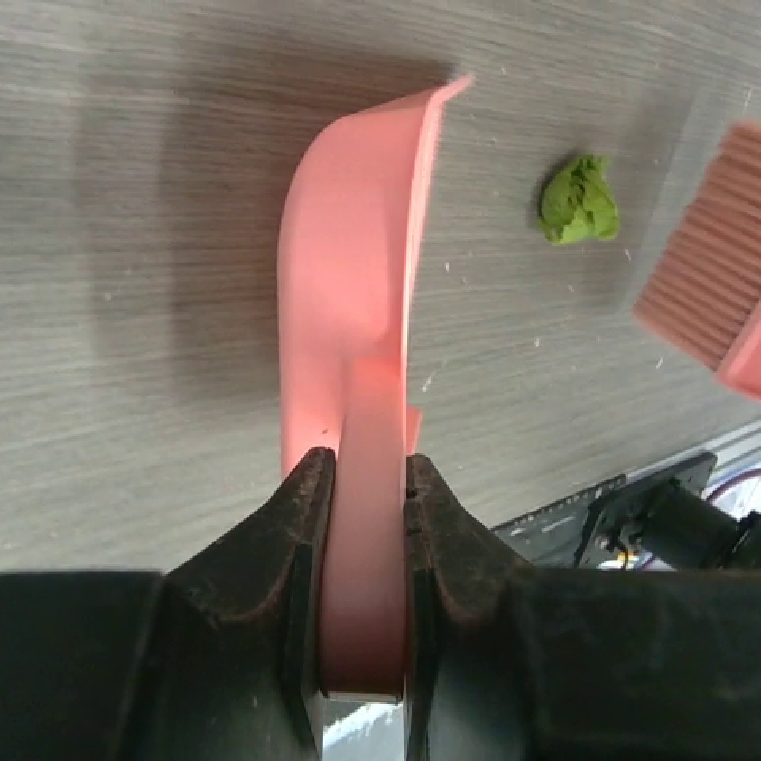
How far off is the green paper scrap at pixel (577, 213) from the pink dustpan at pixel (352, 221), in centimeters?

17.9 centimetres

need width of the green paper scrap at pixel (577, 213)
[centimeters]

3.2 centimetres

